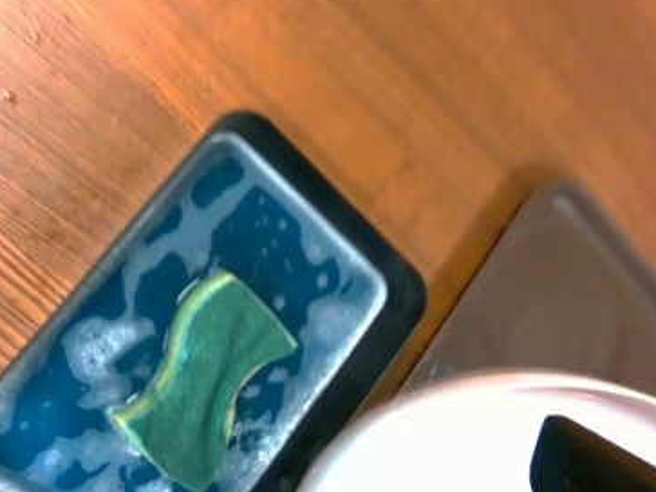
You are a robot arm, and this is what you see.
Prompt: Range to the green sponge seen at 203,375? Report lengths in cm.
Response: about 36.3 cm

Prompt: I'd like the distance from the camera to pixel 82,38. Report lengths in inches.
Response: about 13.0 in

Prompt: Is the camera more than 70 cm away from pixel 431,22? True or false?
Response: false

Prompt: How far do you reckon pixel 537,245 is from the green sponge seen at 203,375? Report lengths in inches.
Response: about 11.4 in

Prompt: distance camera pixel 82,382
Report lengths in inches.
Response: about 13.1 in

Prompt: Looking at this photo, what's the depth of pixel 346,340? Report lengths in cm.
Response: about 41.5 cm

